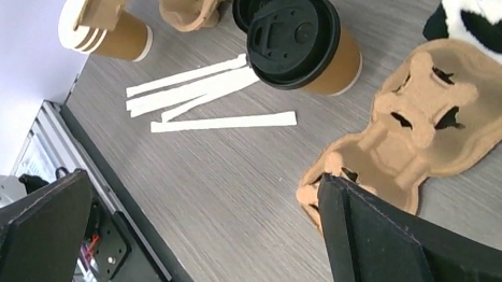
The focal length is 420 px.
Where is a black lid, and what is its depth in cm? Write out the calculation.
Pixel: (292, 39)
Edges: (247, 40), (339, 40)
Span in the image = 339 - 247 = 92 px
True span ≈ 8.3 cm
Distance from the camera = focal length · true span / span in the image = 420 · 8.3 / 92 = 37.9 cm
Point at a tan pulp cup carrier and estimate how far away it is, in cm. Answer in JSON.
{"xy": [448, 106], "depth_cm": 31.3}
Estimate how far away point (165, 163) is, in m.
0.59
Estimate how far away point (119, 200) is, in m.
0.66
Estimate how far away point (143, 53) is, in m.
0.66
